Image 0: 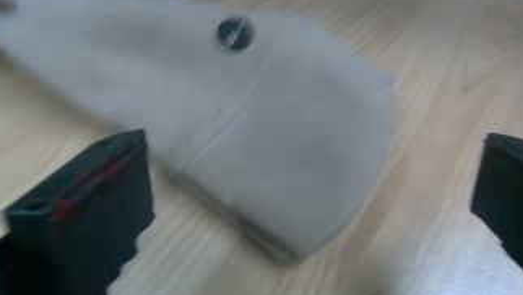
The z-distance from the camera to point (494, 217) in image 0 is 8.2 centimetres.
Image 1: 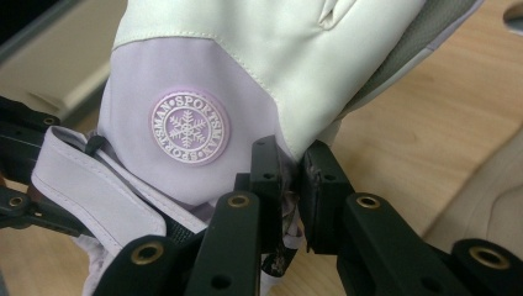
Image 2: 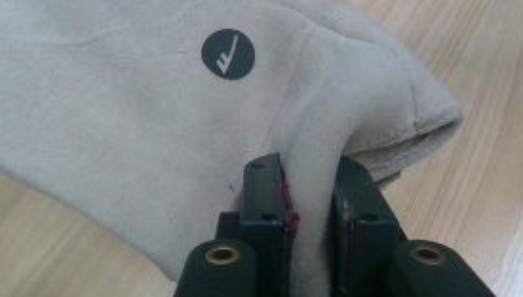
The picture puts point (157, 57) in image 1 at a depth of 8.9 centimetres.
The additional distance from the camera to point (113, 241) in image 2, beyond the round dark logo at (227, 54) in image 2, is 10.7 centimetres.
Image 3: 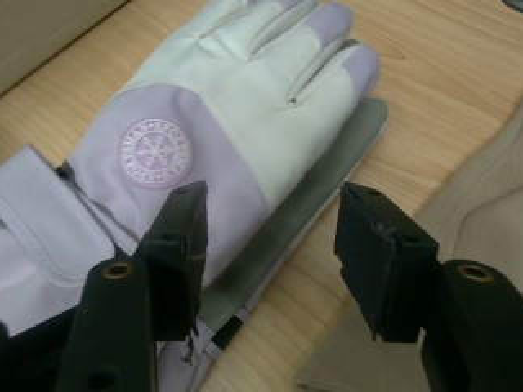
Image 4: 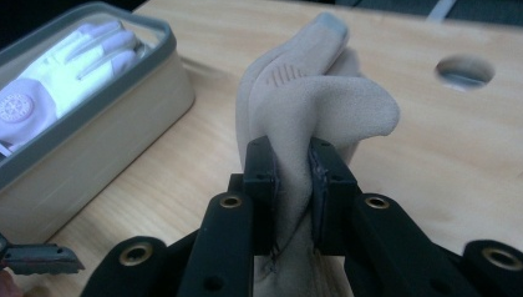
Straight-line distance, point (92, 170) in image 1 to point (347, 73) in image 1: 11.4 centimetres.
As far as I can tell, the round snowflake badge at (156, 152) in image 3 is 13.8 centimetres from the camera.
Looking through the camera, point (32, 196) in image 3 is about 13.3 centimetres away.
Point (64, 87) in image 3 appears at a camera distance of 24.7 centimetres.
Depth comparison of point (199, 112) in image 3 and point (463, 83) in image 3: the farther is point (463, 83) in image 3.
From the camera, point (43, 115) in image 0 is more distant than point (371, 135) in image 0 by 3.2 centimetres.
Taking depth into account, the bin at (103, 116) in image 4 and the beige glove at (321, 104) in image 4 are 20.7 centimetres apart.
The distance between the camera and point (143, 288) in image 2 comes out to 22.2 centimetres.
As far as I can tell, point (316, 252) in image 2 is 8.4 centimetres from the camera.
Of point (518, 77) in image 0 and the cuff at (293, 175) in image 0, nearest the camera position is the cuff at (293, 175) in image 0.
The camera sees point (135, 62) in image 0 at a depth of 15.1 centimetres.
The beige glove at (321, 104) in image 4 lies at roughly 10.3 centimetres from the camera.
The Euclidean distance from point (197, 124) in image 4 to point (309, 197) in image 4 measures 23.7 centimetres.
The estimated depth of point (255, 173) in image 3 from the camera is 14.7 centimetres.
